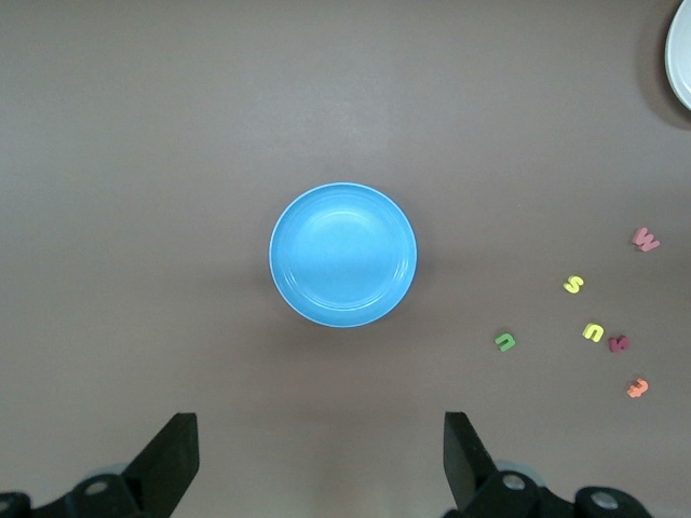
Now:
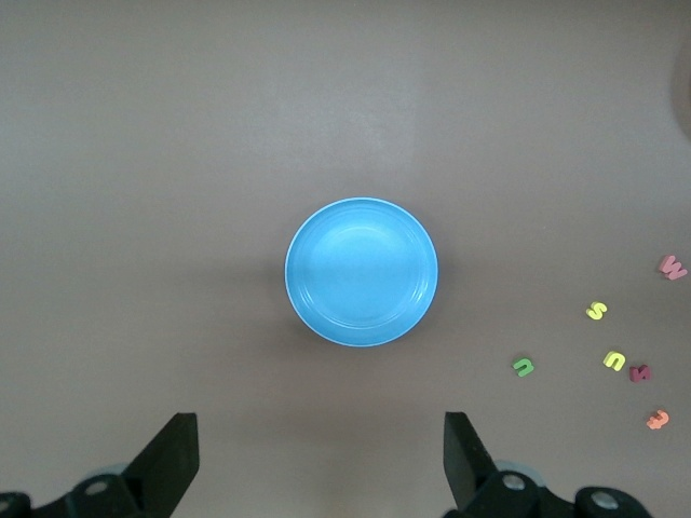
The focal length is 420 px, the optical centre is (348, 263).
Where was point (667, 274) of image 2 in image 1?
[640, 246]
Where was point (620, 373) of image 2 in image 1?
[599, 344]
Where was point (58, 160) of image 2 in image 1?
[47, 158]
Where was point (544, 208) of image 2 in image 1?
[518, 187]
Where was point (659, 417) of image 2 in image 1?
[638, 385]
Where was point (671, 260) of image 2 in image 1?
[643, 232]
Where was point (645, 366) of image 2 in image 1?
[623, 336]
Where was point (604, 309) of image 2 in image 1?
[580, 282]
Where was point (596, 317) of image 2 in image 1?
[573, 291]
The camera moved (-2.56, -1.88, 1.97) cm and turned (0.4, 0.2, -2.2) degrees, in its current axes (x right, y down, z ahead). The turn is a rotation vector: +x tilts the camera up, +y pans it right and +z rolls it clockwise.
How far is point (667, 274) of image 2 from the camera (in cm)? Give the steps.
Match in image 1: (640, 246)
Lens distortion: small
Corrected for the turn = (640, 246) rotated by (-0.4, -0.2, 2.2) degrees = (638, 260)
Disparity in x = 638 − 667 = -29 px
Pixels from centre = 638 − 348 = 290 px
Depth = (focal length × move right − pixels from centre × move ahead) ÷ disparity = (420 × (-2.56) − 290 × 1.97) ÷ (-29) = (-1075.2 − 571.3) ÷ (-29) = -1646.5 ÷ (-29) = 56.8 cm
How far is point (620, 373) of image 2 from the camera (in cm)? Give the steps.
Match in image 1: (599, 344)
Lens distortion: small
Corrected for the turn = (599, 344) rotated by (-0.4, -0.2, 2.2) degrees = (594, 356)
Disparity in x = 594 − 620 = -26 px
Pixels from centre = 594 − 348 = 246 px
Depth = (focal length × move right − pixels from centre × move ahead) ÷ disparity = (420 × (-2.56) − 246 × 1.97) ÷ (-26) = (-1075.2 − 484.62) ÷ (-26) = -1559.82 ÷ (-26) = 60.0 cm
